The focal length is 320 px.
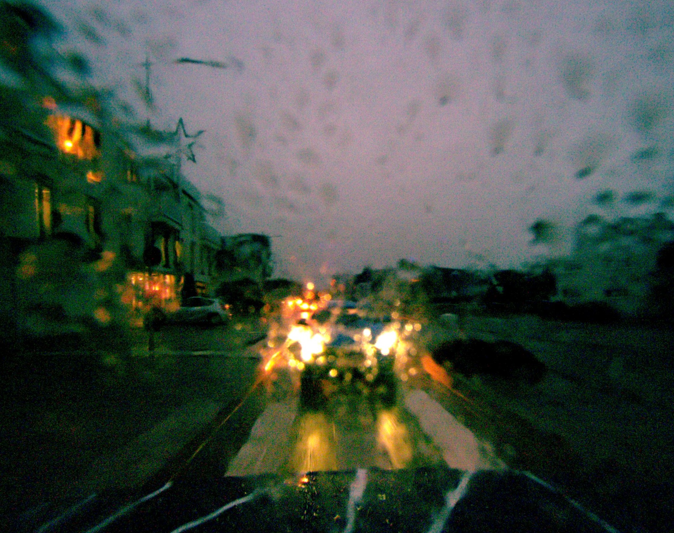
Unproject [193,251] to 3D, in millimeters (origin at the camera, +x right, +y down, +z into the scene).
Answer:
(-11831, -1042, 28438)

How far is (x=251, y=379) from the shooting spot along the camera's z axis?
659 centimetres

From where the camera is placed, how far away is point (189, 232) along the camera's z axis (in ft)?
89.2

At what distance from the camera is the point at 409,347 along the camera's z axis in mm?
10709

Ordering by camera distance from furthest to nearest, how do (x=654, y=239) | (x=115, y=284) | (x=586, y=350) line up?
(x=654, y=239), (x=115, y=284), (x=586, y=350)

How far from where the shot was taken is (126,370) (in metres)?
7.27

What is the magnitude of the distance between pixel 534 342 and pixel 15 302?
51.1ft

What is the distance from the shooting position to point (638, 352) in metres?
7.89

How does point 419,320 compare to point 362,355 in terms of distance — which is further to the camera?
point 419,320

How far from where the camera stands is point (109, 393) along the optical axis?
18.7 ft

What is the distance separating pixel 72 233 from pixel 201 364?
9.99 m

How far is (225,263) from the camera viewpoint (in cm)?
4364

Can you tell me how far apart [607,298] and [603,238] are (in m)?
5.75

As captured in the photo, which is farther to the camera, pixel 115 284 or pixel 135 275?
pixel 135 275

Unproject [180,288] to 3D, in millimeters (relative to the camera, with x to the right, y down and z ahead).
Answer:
(-10762, 1671, 23513)

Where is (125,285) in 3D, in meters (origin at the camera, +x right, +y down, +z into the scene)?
(-10.75, 1.10, 17.54)

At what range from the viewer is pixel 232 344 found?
1152 centimetres

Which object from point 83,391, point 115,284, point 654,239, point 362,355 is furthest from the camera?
point 654,239

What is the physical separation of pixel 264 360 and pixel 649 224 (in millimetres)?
39060

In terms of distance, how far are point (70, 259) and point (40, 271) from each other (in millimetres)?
1800

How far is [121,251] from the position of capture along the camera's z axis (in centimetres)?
1801

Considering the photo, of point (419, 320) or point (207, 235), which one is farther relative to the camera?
point (207, 235)

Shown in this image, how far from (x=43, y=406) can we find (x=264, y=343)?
276 inches
